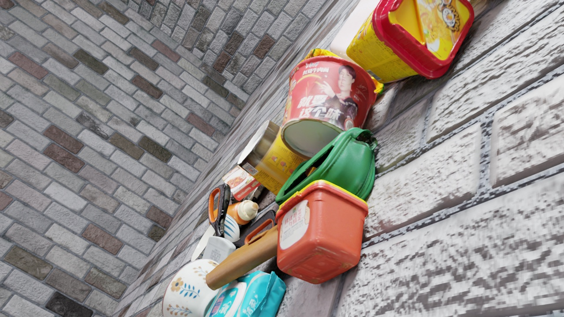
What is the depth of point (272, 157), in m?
0.633
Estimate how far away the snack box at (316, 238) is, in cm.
42.2
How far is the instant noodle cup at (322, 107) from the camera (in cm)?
60.1
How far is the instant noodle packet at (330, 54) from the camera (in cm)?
65.7
